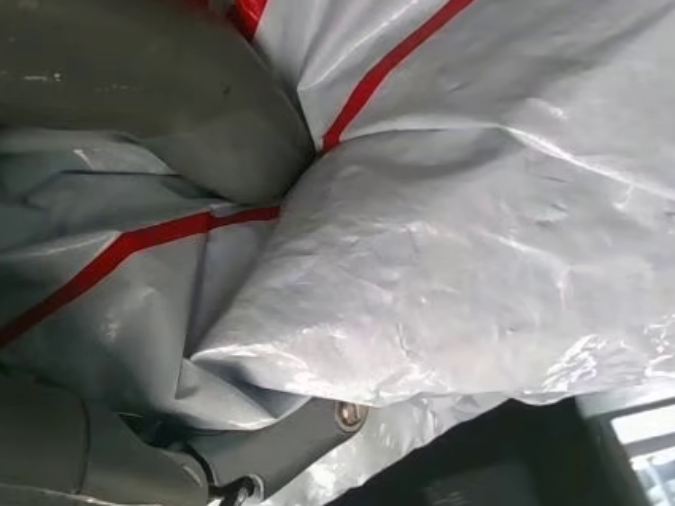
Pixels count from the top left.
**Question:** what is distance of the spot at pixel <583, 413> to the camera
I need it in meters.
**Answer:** The camera is 0.291m from the spot at pixel <583, 413>.

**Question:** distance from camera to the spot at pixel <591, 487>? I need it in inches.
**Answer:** Estimated at 10.7in.

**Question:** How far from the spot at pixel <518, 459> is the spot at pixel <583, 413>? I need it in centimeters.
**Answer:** 3.7cm

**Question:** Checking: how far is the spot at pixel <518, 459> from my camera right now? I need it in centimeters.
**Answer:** 27.6cm or so.

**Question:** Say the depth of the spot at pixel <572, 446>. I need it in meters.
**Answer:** Depth: 0.281m.

